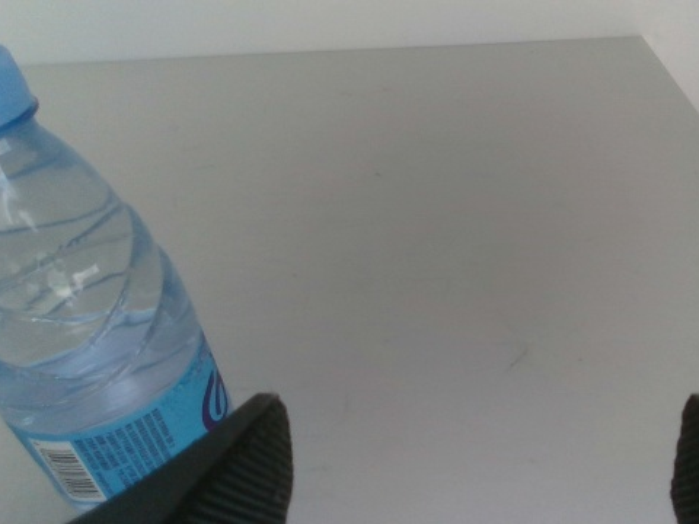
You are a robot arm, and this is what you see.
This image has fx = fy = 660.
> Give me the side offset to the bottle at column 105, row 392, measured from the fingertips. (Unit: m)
left: 0.104
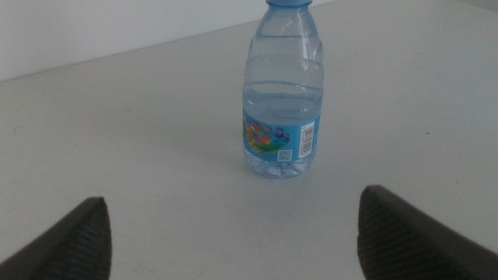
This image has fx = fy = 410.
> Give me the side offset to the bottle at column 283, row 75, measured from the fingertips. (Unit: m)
right: 0.041
